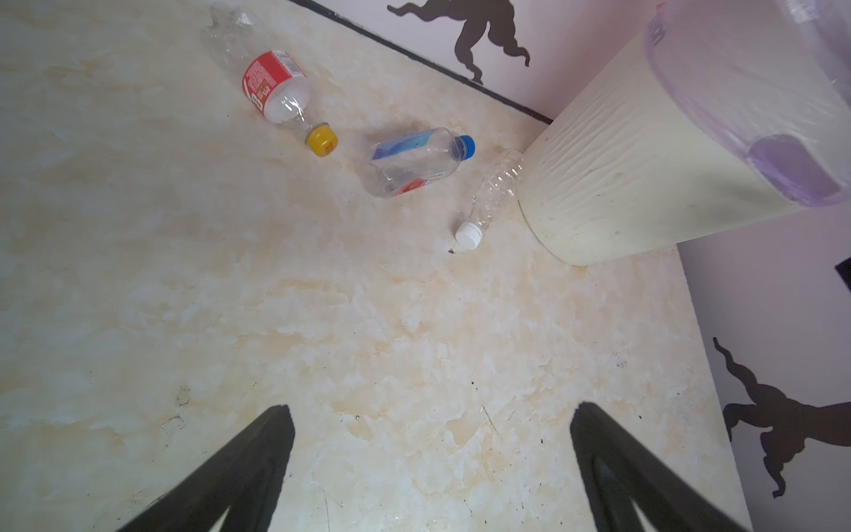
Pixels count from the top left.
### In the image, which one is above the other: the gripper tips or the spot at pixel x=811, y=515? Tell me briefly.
In the image, the gripper tips are above the spot at pixel x=811, y=515.

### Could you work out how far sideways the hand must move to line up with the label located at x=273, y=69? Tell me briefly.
15.1cm left, approximately.

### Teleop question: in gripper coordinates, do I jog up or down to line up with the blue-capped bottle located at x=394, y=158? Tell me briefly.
The gripper should go up.

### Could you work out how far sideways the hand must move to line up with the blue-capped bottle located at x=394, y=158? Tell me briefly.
3.8cm left, approximately.

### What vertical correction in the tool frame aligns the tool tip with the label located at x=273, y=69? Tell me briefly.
Shift 10.9cm up.

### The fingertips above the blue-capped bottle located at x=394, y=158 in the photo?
No.

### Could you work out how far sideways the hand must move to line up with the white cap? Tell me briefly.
5.0cm right, approximately.

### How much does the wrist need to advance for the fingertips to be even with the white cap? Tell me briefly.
Looks like 28.4cm.

